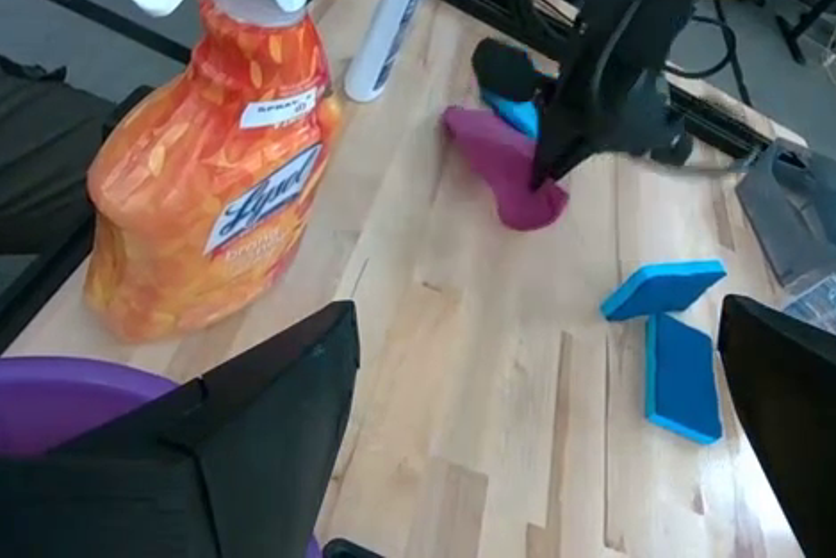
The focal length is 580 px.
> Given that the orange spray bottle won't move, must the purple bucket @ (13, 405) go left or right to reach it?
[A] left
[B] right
B
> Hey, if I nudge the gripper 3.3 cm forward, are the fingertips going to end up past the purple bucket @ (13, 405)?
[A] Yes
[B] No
B
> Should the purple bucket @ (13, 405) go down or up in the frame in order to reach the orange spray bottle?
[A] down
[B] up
B
